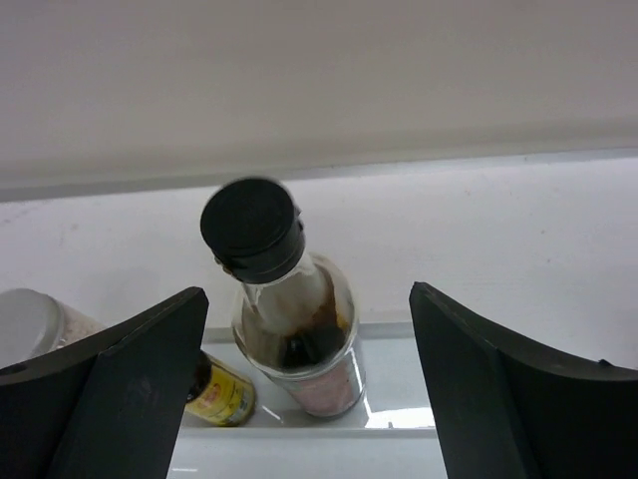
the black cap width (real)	3 centimetres
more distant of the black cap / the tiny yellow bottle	The tiny yellow bottle
